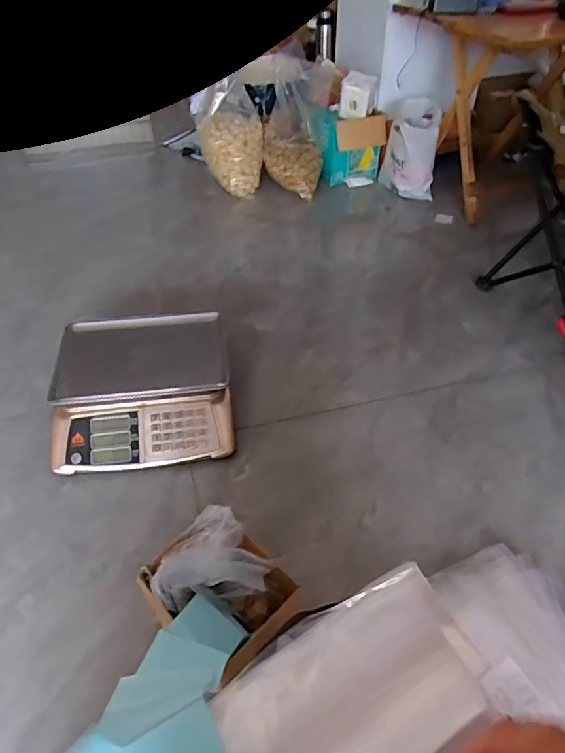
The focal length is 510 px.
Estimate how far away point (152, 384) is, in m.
0.934
